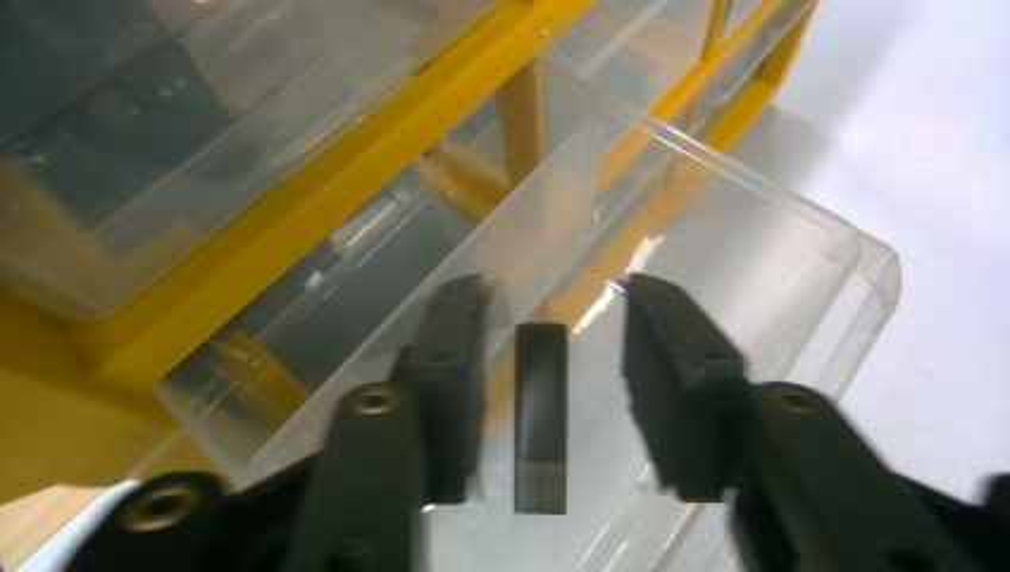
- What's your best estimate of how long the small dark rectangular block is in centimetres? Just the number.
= 5.9
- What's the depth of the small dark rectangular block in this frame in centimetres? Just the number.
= 16.2
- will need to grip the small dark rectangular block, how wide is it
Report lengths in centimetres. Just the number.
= 1.6
